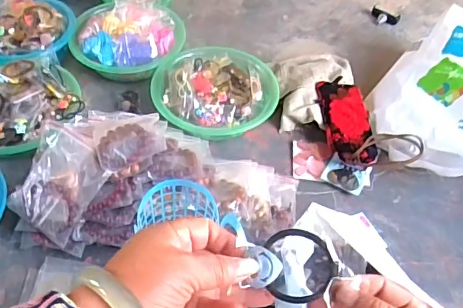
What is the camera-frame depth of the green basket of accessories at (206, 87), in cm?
93.4
